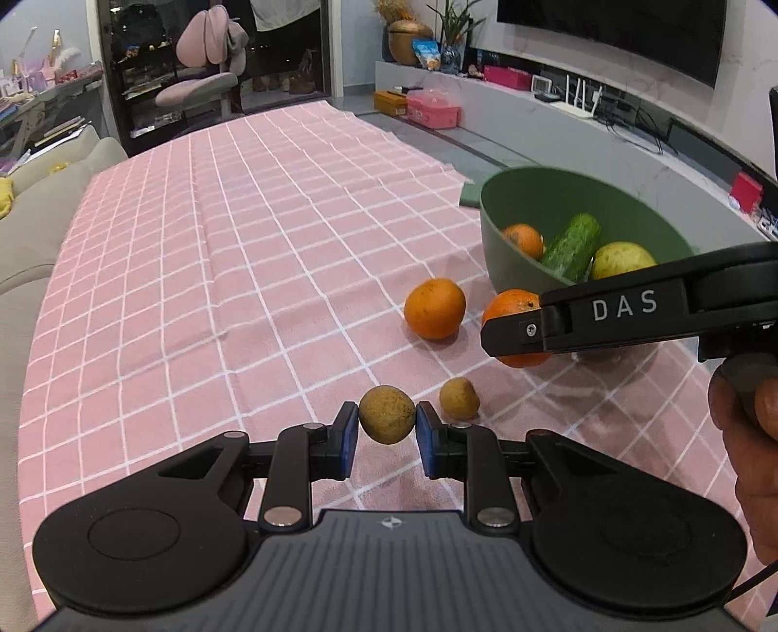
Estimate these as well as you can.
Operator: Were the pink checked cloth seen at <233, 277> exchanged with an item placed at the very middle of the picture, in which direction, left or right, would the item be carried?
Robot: left
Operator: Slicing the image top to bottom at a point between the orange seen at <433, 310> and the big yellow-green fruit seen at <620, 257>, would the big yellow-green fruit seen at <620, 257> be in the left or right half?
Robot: right
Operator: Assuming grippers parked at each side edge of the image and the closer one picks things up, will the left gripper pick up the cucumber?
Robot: no
